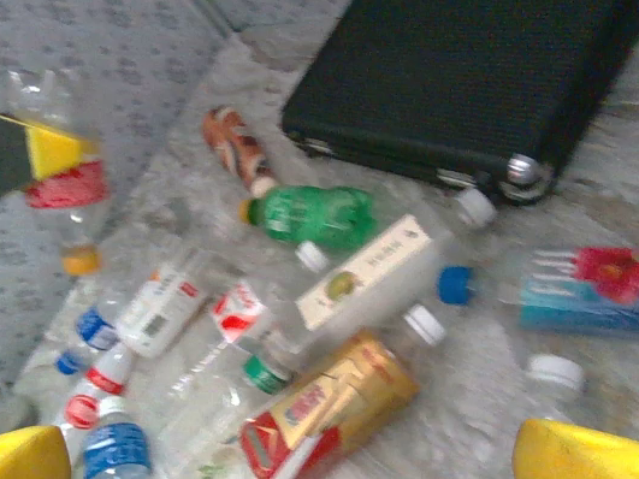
- In the gripper's frame of reference, is the bottle at (118, 459) up or down from the jaws' axis, and how much in centimetres? Leave out the unit. Use signs: + is up.
= -30.7
- Estimate the sideways and vertical offset of the black case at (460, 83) from the gripper's line of sight. Give it in centimetres. Leave out the unit. Positive means right and up.
= 15.0, 4.4
- Gripper needs to go left or right to reach the white cap at (420, 318)?
= right
- What's the approach distance from the fingertips to the bottle at (118, 459) in centimetres? Leave out the unit.
= 27.8
- Which way is the bottle at (118, 459) from the fingertips, left or right, and how far in centimetres? Leave out the unit. Count right as positive.
= -17.1
- The black case — how far ahead of the fingertips along the approach axis in centimetres? Leave out the unit.
= 36.4
